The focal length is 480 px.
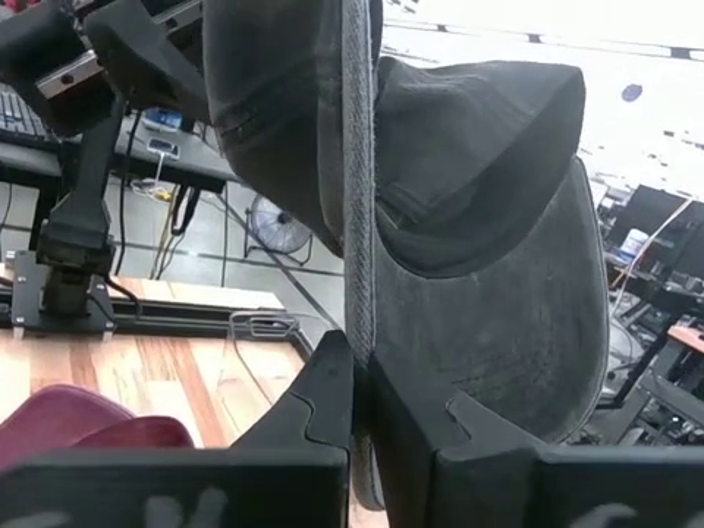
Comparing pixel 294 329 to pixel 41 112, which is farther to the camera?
pixel 294 329

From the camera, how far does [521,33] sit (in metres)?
4.251

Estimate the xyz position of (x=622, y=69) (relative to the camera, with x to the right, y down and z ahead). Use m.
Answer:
(2.109, -1.522, 3.900)

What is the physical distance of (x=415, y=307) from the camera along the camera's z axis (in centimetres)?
14.4

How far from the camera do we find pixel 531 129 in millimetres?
150

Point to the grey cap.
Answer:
(473,220)

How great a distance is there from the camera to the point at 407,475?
7.2 cm

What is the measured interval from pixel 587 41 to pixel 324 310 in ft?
10.021

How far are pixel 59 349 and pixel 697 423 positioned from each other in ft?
9.615

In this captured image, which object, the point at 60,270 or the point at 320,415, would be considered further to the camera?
the point at 60,270

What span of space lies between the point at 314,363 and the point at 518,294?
93 millimetres

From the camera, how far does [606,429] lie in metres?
3.060

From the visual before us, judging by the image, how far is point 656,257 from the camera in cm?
315.4

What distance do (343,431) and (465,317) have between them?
9.6 cm

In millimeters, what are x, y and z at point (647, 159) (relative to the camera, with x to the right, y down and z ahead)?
(2339, -833, 3975)

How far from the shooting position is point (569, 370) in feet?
0.512

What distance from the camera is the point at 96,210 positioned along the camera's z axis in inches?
22.48

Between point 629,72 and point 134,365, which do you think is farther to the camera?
point 629,72
